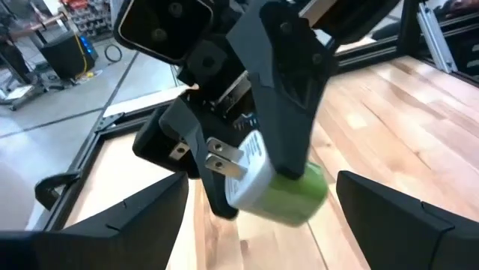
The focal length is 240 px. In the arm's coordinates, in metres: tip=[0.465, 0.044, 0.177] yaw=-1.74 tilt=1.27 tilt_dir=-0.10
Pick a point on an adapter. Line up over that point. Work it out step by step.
Adapter: pixel (277, 184)
Where the gripper would land: (264, 179)
Offset right in the image ≈ 0.006 m
Offset up in the image ≈ -0.015 m
Image right, in the arm's axes = (cos(yaw), sin(yaw)) = (cos(-1.74), sin(-1.74)) = (-0.168, -0.986)
Image up, in the arm's axes = (-sin(yaw), cos(yaw)) = (0.986, -0.168)
Move = offset right × image right + offset up × image up = 0.006 × (-0.168, -0.986) + (-0.015) × (0.986, -0.168) = (-0.016, -0.003) m
Goal = tip + move = (0.465, 0.044) + (-0.016, -0.003) = (0.449, 0.041) m
Distance to move = √((-0.016)² + (-0.003)²) = 0.016 m
Lined up to begin with (within 0.02 m)? 0.016 < 0.02, so yes
